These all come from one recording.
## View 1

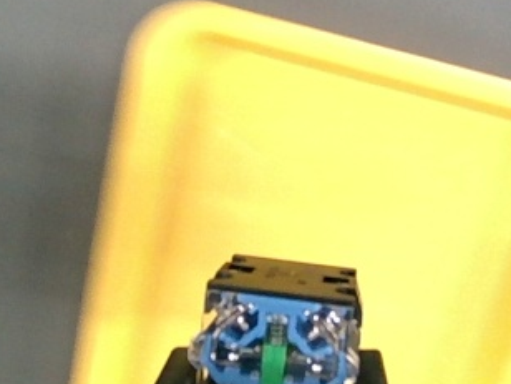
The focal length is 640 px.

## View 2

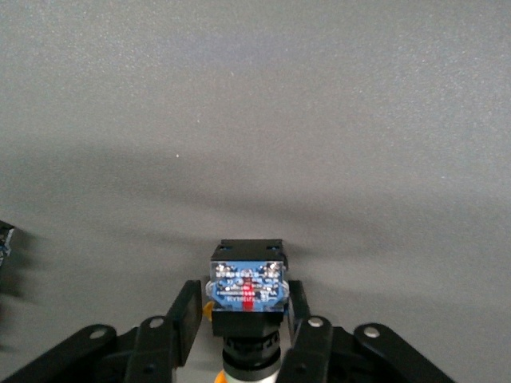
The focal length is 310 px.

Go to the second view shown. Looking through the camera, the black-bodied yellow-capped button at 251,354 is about 5.5 inches away.
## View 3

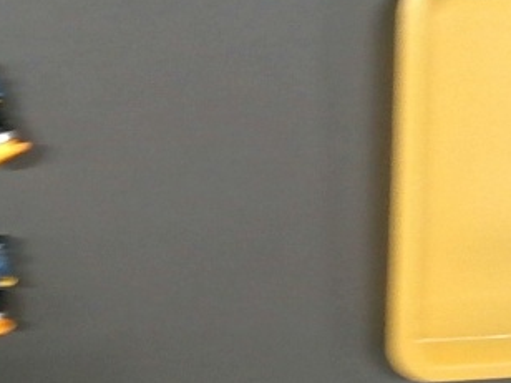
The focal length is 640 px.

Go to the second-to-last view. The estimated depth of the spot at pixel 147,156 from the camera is 6.1 inches.
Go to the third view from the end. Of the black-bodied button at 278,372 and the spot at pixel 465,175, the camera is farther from the spot at pixel 465,175.
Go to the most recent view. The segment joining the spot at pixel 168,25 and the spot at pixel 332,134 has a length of 6.1 inches.
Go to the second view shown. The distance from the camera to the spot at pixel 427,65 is 5.6 inches.
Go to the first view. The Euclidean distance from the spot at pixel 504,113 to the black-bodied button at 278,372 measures 10.6 inches.
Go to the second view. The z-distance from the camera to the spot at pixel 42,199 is 6.3 inches.
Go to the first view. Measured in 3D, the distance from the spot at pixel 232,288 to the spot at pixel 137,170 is 8.4 inches.
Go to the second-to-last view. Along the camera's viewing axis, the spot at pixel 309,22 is 5.5 inches out.
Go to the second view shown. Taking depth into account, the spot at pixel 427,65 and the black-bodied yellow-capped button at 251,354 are 6.1 inches apart.
